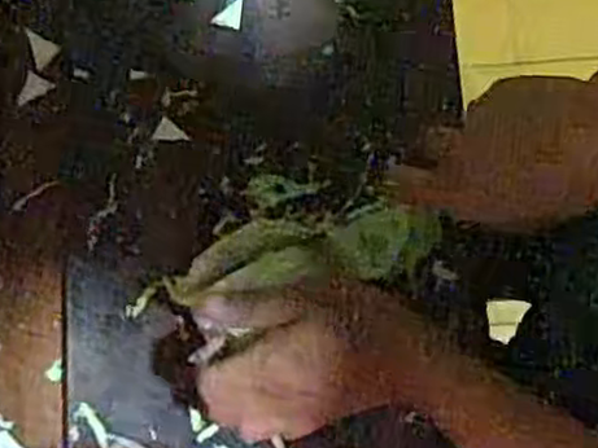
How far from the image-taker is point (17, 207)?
61.2 centimetres

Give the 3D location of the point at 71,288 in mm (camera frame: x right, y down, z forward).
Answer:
(-153, 43, 608)

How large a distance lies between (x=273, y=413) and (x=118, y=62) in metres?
0.267

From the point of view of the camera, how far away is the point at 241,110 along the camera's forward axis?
62.8 centimetres

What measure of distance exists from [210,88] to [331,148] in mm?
95

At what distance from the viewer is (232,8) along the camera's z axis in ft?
2.069

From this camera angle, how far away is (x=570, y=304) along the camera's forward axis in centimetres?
45.9

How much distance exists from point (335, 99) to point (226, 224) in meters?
0.116

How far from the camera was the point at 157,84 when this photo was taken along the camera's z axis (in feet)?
2.058

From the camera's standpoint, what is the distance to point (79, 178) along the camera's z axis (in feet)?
2.028

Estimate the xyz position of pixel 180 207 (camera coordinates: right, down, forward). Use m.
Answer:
(-0.081, -0.011, 0.617)

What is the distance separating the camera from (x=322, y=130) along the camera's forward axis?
624 mm

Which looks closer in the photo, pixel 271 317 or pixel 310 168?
pixel 271 317

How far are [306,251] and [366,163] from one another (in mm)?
110

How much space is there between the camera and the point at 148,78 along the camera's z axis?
2.058ft

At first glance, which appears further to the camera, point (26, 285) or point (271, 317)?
point (26, 285)

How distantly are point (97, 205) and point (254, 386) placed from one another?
185 millimetres

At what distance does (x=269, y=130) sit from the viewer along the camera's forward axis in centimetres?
62.5

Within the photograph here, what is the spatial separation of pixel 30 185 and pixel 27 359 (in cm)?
11.8

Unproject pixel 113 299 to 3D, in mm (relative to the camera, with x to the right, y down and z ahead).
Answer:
(-125, 51, 607)
